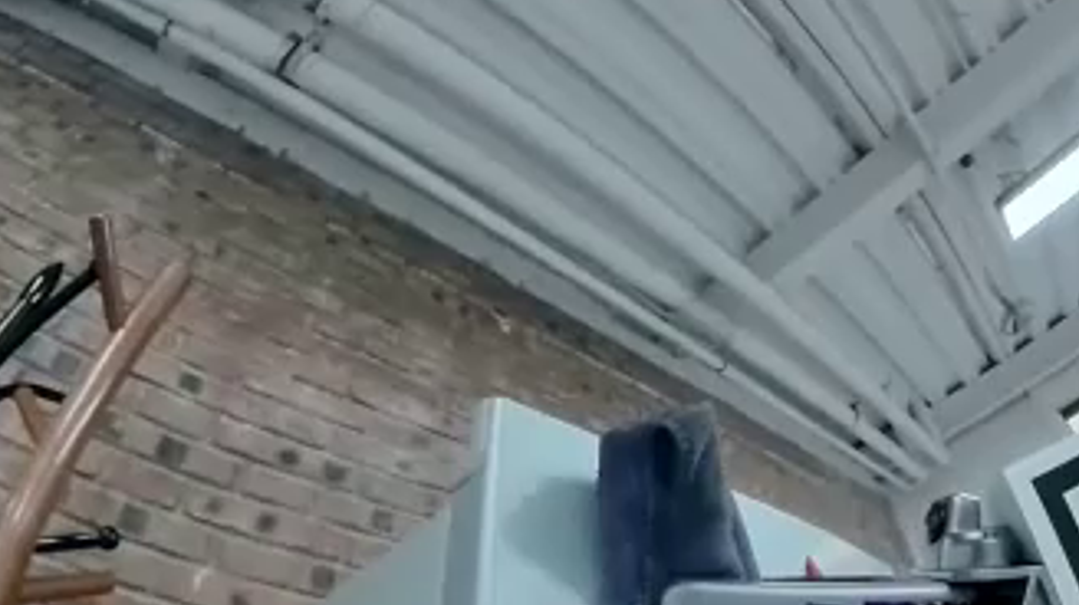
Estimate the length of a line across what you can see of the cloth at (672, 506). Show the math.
True span ≈ 5.7 cm
Edge pixels: (597, 527), (730, 490)
Span in the image = sqrt((730 - 597)^2 + (527 - 490)^2) = 138 px
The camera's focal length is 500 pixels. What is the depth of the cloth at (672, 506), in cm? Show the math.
Distance = focal length * true span / span in the image = 500 * 5.7 / 138 = 20.7 cm
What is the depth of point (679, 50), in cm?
128.5
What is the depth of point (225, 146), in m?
0.93
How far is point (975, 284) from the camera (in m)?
1.99
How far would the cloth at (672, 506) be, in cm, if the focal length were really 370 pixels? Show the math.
Distance = focal length * true span / span in the image = 370 * 5.7 / 138 = 15.3 cm
